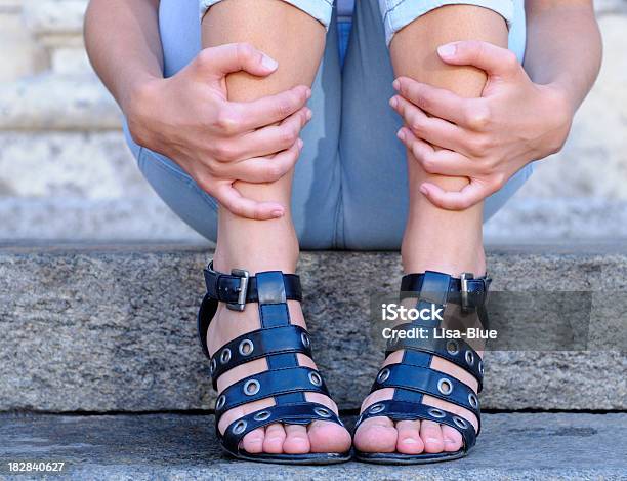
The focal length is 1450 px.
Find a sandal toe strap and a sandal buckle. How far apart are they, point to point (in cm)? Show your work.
Sandal toe strap: at (421, 414), depth: about 104.1 cm
Sandal buckle: at (240, 289), depth: about 107.4 cm
Gap across the image: about 15.9 cm
Depth gap = 107.4 - 104.1 = 3.3 cm
Distance = sqrt(gap across the image^2 + depth gap^2) = sqrt(15.9^2 + 3.3^2) = 16.2 cm
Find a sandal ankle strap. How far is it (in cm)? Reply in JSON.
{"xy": [244, 287], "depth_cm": 107.3}
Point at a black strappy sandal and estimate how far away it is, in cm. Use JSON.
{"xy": [276, 355], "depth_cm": 105.6}
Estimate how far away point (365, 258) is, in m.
1.265
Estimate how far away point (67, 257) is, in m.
1.259
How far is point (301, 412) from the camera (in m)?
1.029
